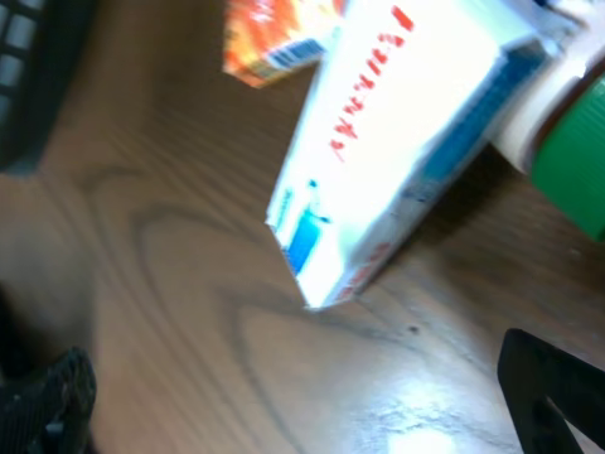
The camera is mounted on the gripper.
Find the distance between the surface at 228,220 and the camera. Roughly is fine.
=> 9in
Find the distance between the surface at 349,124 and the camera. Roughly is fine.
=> 5in
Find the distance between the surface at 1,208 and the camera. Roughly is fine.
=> 18in
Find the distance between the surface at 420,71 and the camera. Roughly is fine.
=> 4in
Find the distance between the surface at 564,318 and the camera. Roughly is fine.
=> 5in
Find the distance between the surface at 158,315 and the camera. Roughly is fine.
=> 10in
